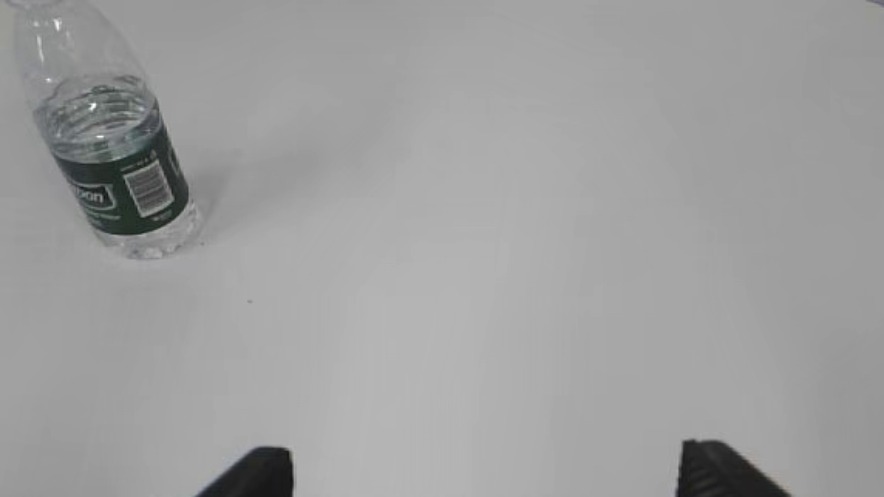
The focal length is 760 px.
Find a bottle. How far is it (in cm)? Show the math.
Position in the image: (112, 148)
Edges: (46, 147), (154, 93)
Span in the image = √((154 − 46)² + (147 − 93)²) = 121 px
Actual span ≈ 5.8 cm
Distance = focal length × actual span / span in the image = 760 × 5.8 / 121 = 36.4 cm
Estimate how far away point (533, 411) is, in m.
0.399
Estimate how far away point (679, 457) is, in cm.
38.9
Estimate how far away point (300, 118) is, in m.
0.518
